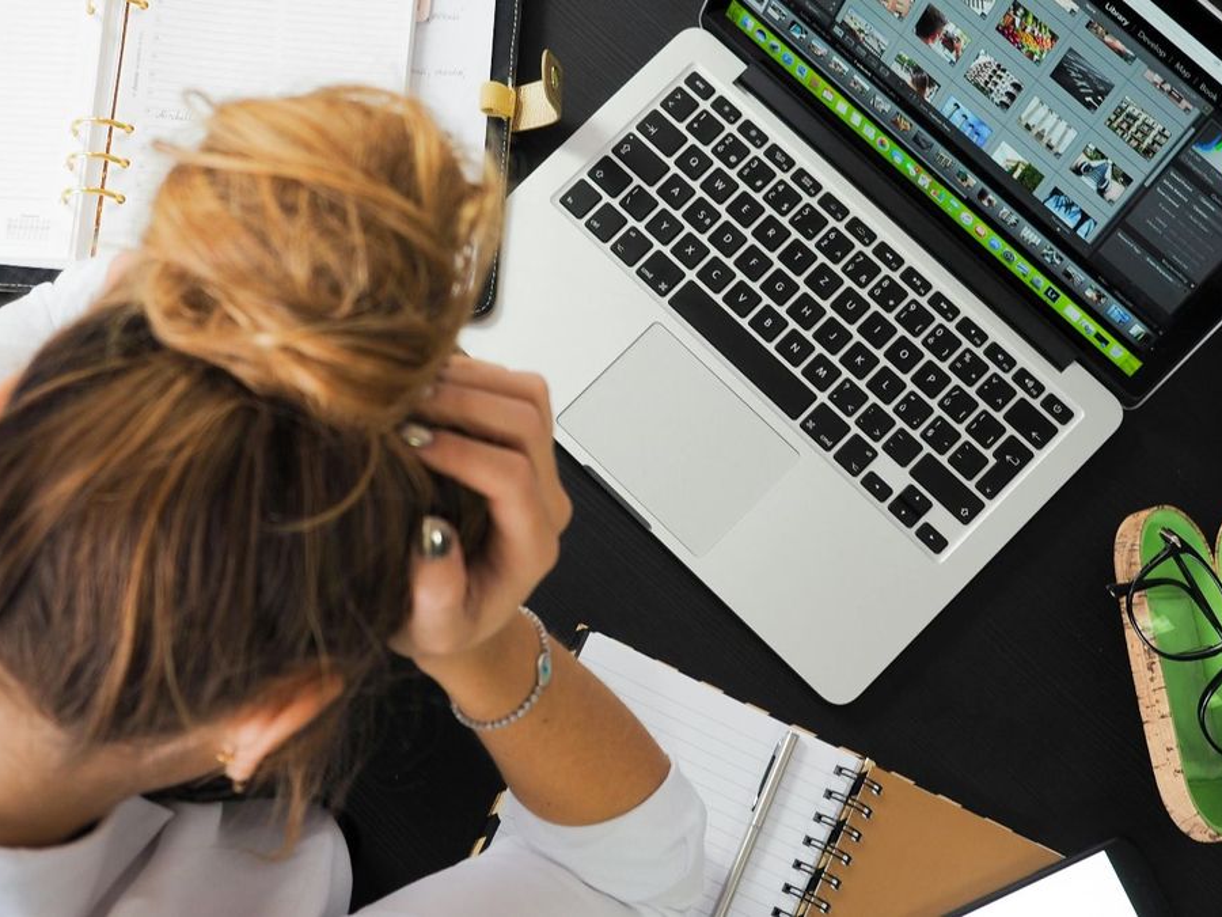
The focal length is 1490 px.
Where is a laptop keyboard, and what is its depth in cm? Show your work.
Position in the image: (819, 313)
Edges: (623, 136), (1005, 484)
Size in pixels = sqrt((1005 - 623)^2 + (484 - 136)^2) = 517 px
Real size: about 28.1 cm
Depth = focal length * real size / size in pixels = 1490 * 28.1 / 517 = 81.0 cm
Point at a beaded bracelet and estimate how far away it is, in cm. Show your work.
Position in the image: (531, 697)
Edges: (484, 731), (549, 632)
Size in pixels = sqrt((549 - 484)^2 + (731 - 632)^2) = 118 px
Real size: about 5.5 cm
Depth = focal length * real size / size in pixels = 1490 * 5.5 / 118 = 69.4 cm
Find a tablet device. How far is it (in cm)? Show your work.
Position in the image: (1081, 887)
Edges: (952, 910), (1153, 878)
Size in pixels = sqrt((1153 - 952)^2 + (910 - 878)^2) = 204 px
Real size: about 10.2 cm
Depth = focal length * real size / size in pixels = 1490 * 10.2 / 204 = 74.5 cm
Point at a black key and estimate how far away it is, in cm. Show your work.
Position in the image: (743, 351)
Edges: (679, 291), (805, 408)
Size in pixels = sqrt((805 - 679)^2 + (408 - 291)^2) = 172 px
Real size: about 9.4 cm
Depth = focal length * real size / size in pixels = 1490 * 9.4 / 172 = 81.4 cm
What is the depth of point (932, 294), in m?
0.810
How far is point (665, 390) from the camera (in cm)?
80.9
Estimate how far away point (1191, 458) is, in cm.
81.6
